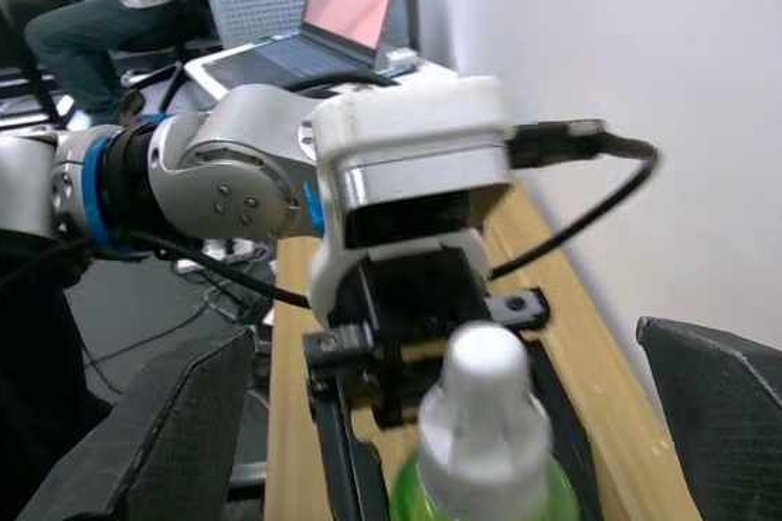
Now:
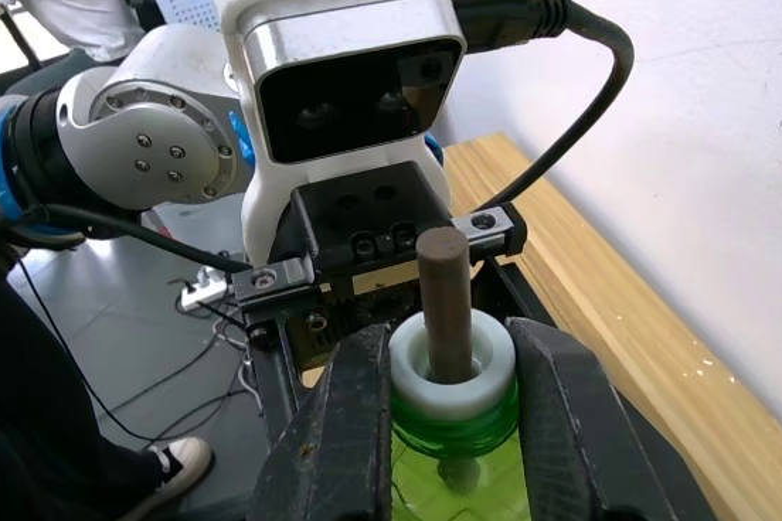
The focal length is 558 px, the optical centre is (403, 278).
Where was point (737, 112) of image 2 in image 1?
[725, 248]
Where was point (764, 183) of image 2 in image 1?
[736, 312]
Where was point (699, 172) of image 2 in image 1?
[685, 282]
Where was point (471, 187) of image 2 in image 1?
hidden
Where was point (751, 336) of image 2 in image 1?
hidden
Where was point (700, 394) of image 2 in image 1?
[652, 470]
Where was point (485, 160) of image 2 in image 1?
hidden
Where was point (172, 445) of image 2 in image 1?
hidden
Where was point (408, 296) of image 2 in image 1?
hidden
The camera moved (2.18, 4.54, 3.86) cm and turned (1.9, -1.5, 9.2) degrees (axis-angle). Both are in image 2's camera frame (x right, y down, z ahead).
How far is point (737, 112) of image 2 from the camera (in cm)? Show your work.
Match in image 1: (725, 248)
Lens distortion: small
Corrected for the turn = (725, 248) rotated by (-1.9, 1.5, -9.2) degrees = (736, 213)
Parallax in y = 213 - 112 = 101 px
Pixels from centre = 213 - 278 = -65 px
Depth = (focal length * move down - pixels from centre * move ahead) / parallax = (558 * 4.54 - (-65) * 3.86) / 101 = (2533.32 - (-250.9)) / 101 = 2784.22 / 101 = 27.6 cm
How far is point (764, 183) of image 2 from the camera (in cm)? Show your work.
Match in image 1: (736, 312)
Lens distortion: small
Corrected for the turn = (736, 312) rotated by (-1.9, 1.5, -9.2) degrees = (759, 275)
Parallax in y = 275 - 183 = 92 px
Pixels from centre = 275 - 278 = -3 px
Depth = (focal length * move down - pixels from centre * move ahead) / parallax = (558 * 4.54 - (-3) * 3.86) / 92 = (2533.32 - (-11.58)) / 92 = 2544.9 / 92 = 27.7 cm
